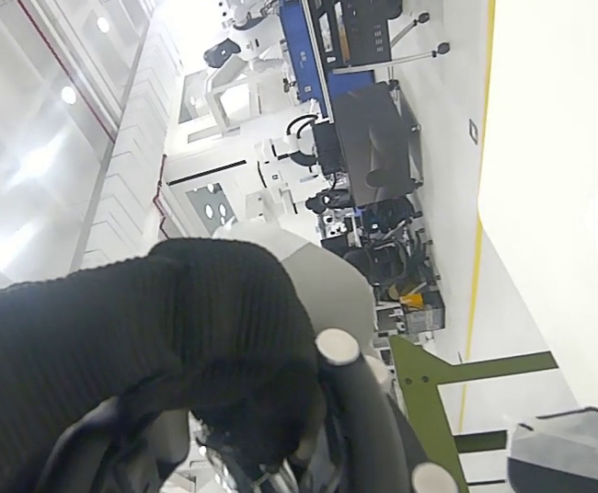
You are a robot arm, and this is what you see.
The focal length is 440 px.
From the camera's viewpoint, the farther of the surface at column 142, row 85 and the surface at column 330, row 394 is the surface at column 142, row 85.
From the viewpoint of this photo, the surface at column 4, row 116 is 3.65m away.
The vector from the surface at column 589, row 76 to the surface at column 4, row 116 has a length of 4.53m.
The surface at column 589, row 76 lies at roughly 0.38m from the camera.
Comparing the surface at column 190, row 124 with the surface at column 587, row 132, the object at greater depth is the surface at column 190, row 124.
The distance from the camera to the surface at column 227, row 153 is 5.39m.
